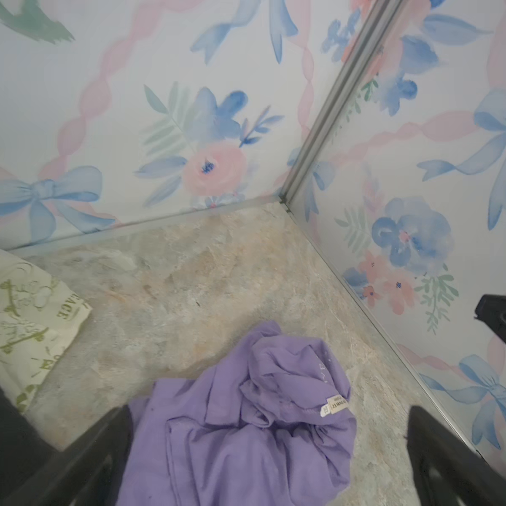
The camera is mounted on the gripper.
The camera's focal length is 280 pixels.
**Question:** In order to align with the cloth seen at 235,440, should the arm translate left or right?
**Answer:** left

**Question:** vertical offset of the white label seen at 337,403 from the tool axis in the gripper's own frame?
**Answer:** 0.226 m down

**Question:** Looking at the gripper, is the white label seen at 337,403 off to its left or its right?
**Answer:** right

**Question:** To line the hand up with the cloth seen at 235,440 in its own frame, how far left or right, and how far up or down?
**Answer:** 0.035 m left, 0.239 m down

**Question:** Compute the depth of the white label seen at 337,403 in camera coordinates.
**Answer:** 0.359 m

